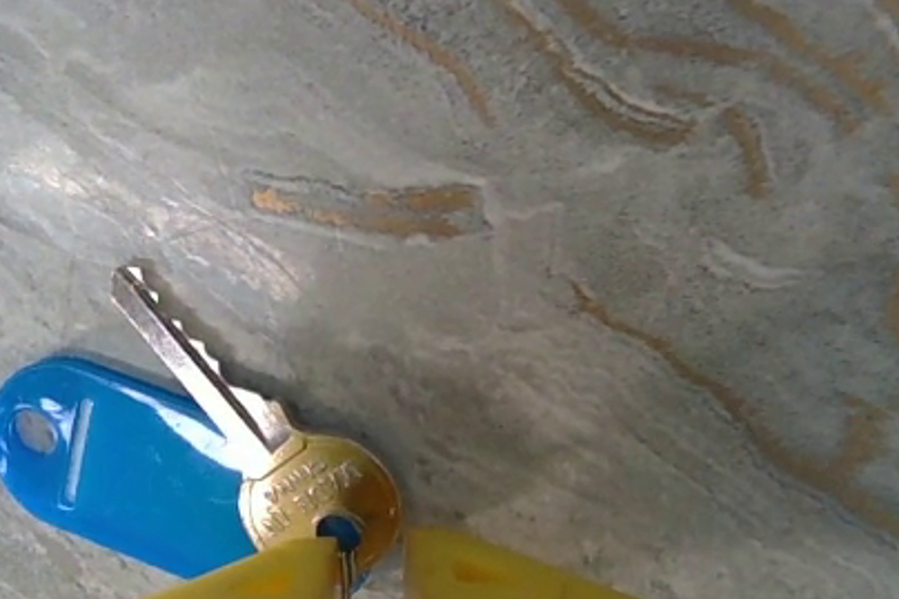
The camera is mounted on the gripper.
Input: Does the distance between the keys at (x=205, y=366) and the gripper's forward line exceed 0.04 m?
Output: No.
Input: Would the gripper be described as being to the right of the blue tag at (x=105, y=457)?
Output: Yes.
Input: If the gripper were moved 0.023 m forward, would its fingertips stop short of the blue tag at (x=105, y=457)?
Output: No.
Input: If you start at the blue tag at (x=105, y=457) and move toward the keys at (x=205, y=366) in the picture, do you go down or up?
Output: Up.
